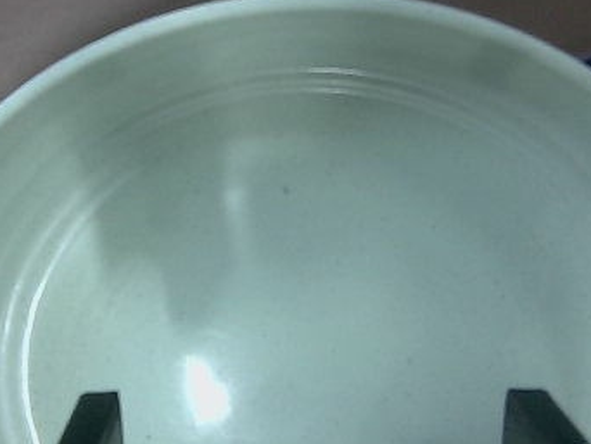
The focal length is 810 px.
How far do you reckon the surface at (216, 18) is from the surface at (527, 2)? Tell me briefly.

Somewhere around 6.9 centimeters.

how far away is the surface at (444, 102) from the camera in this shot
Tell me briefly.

I'd estimate 16.9 centimeters.

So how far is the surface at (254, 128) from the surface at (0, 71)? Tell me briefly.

I get 5.7 centimeters.

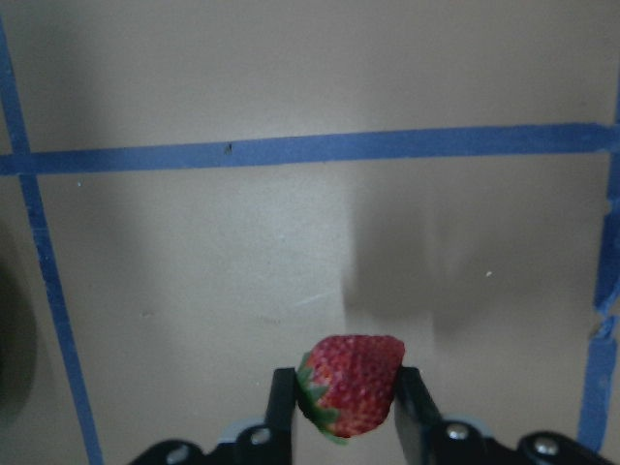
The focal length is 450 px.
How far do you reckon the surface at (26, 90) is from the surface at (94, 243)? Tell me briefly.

Somewhere around 7.1 centimeters.

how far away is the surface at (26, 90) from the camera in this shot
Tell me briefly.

I'd estimate 19.0 centimeters.

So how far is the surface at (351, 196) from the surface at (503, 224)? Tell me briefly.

I get 5.5 centimeters.

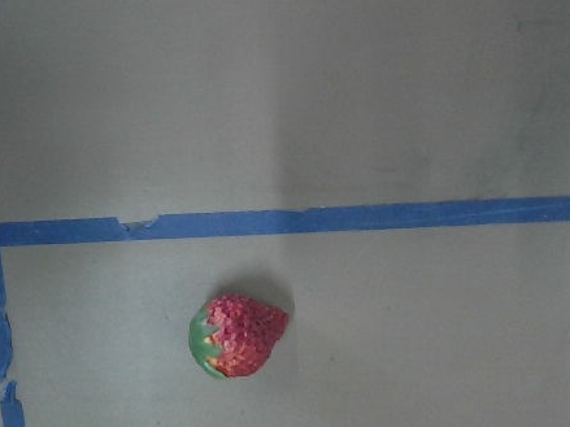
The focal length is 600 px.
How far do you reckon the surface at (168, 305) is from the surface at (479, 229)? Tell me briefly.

Somewhere around 12.7 centimeters.

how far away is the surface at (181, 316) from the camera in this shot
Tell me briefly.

I'd estimate 24.3 centimeters.

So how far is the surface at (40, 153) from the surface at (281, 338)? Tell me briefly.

I get 12.0 centimeters.

